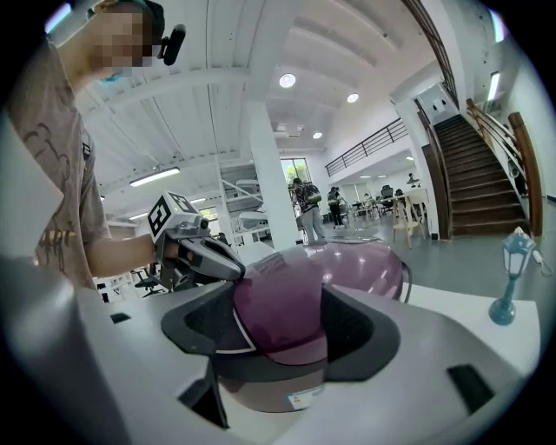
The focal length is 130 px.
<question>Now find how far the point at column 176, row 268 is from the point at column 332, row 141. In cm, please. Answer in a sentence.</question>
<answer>The distance is about 877 centimeters.</answer>
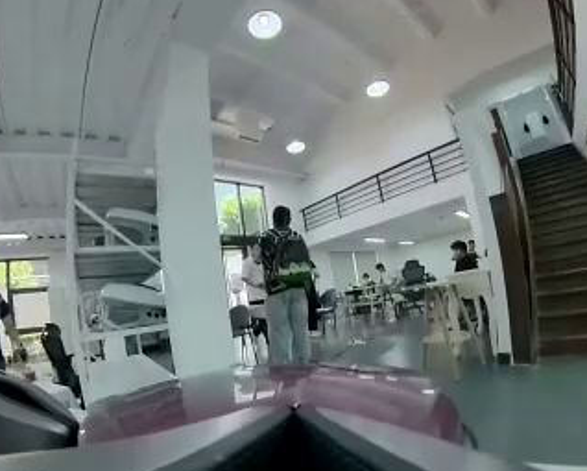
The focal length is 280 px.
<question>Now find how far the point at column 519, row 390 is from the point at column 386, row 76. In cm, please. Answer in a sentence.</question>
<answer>The distance is about 783 centimeters.</answer>
